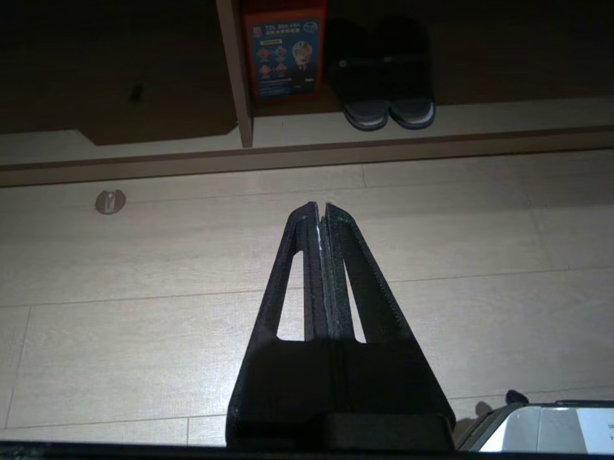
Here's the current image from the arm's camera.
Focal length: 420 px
- the point at x=3, y=372 or the point at x=209, y=107 in front: The point at x=3, y=372.
- the point at x=249, y=281 distance to camera: 28.6 inches.
- estimated depth of the point at x=217, y=303: 27.8 inches.
- the point at x=417, y=210 to the point at x=249, y=281 dist: 13.4 inches.
- sensor-to-point at x=298, y=111 distance: 31.6 inches.
